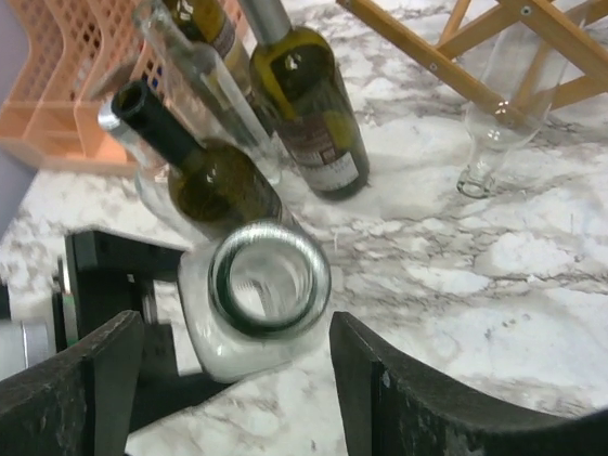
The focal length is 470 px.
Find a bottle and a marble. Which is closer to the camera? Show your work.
Bottle: pixel (298, 87), depth ≈ 37.9 cm
Marble: pixel (538, 287), depth ≈ 42.8 cm
Comparison: 37.9 < 42.8
Answer: bottle
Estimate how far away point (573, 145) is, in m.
0.461
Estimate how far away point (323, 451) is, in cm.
45.0
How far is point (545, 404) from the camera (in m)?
0.394
